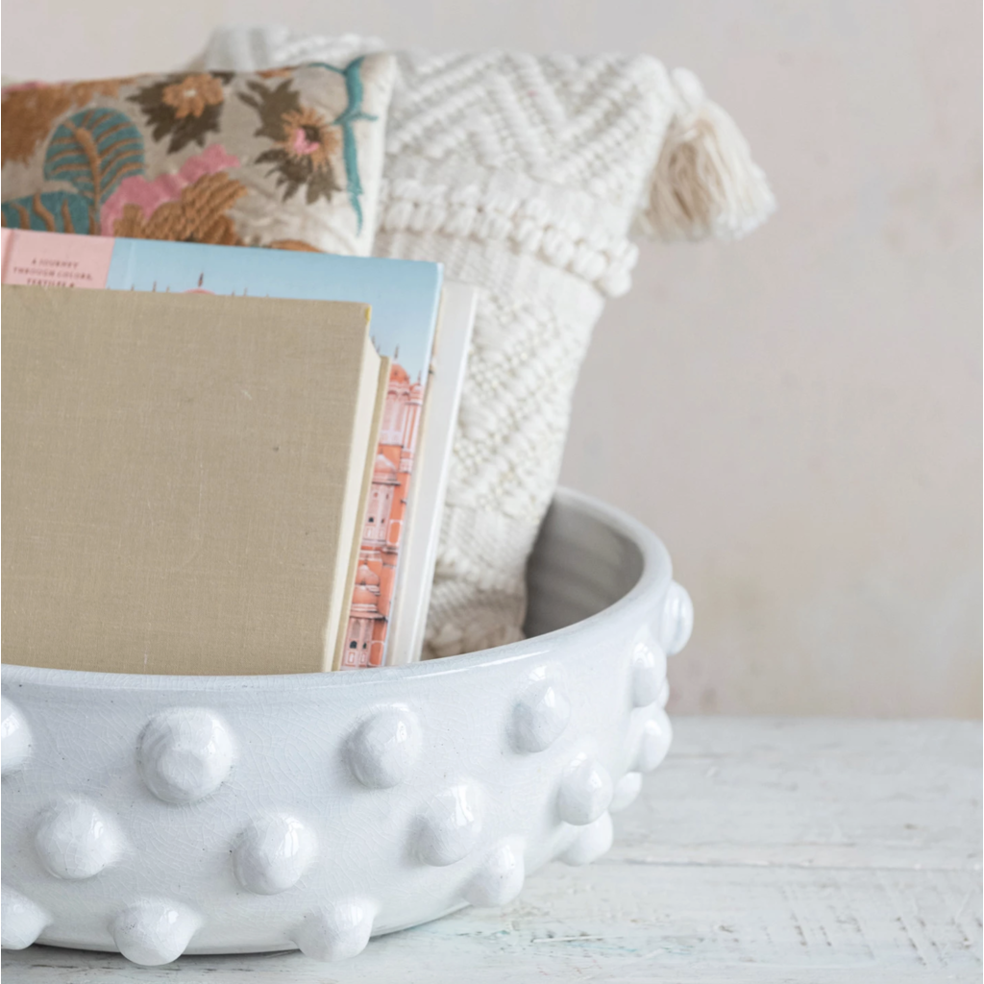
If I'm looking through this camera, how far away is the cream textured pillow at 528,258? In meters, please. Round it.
~0.71 meters
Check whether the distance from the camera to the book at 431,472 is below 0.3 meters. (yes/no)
no
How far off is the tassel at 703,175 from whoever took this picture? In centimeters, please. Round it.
~75 centimeters
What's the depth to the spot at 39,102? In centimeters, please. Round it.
~69 centimeters
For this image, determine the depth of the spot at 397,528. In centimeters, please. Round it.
~62 centimeters
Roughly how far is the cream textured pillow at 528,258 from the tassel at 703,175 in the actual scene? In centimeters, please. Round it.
~11 centimeters
